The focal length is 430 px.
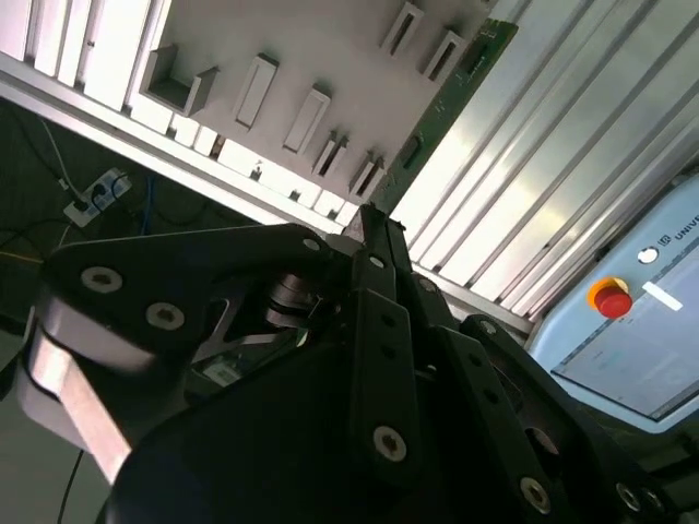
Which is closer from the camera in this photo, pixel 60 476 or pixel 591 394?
pixel 591 394

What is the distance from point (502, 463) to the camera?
70 millimetres

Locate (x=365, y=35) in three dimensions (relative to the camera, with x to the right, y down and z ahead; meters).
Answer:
(0.013, -0.168, 0.323)

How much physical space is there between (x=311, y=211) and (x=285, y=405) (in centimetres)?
34.5

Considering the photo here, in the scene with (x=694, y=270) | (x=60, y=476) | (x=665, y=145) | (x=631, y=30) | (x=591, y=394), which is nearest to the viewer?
(x=631, y=30)

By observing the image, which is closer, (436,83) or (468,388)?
(468,388)

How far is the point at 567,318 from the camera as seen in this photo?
42.6 cm

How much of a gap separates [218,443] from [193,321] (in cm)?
2.3

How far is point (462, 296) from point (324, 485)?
1.349 feet

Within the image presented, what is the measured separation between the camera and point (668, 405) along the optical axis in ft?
1.635

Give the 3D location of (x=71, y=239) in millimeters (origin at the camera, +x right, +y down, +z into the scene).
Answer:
(-896, -62, 1391)

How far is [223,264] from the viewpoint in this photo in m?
0.093

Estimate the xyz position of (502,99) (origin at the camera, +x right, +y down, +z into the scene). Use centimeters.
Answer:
(12.7, -13.0, 35.2)

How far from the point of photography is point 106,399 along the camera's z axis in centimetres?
6.8

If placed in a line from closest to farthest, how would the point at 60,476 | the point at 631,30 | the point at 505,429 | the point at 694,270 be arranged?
1. the point at 505,429
2. the point at 631,30
3. the point at 694,270
4. the point at 60,476

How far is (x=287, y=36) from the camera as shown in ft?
1.065

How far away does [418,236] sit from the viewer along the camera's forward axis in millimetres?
421

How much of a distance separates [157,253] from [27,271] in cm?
173.6

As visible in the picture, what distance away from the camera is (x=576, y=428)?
96mm

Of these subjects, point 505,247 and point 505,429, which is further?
point 505,247

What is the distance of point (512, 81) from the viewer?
0.344 metres

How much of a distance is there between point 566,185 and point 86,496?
1.729 metres

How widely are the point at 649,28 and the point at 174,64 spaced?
36.4 centimetres
